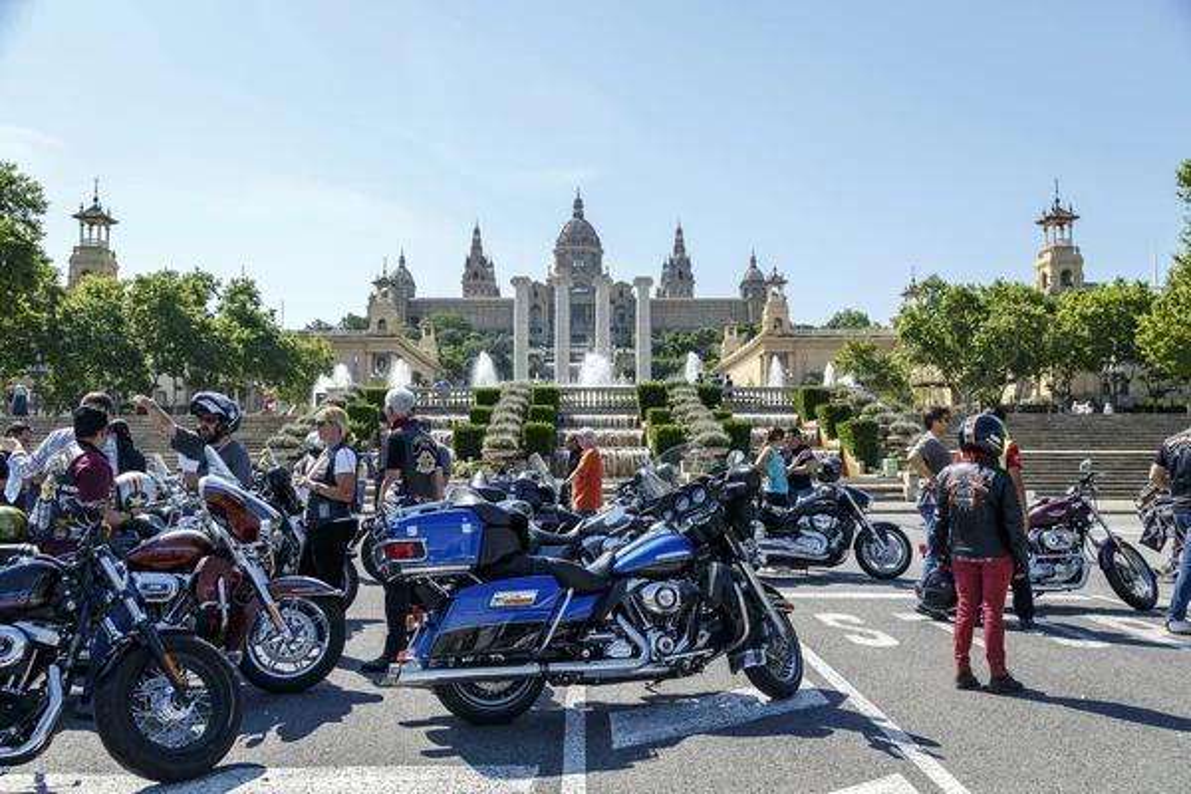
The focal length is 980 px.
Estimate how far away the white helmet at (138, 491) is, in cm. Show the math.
Endpoints: (115, 491), (161, 491)
Actual size ≈ 29.9 cm
Apparent size = 161 - 115 = 46 px
Depth = focal length × actual size / apparent size = 980 × 29.9 / 46 = 637.0 cm
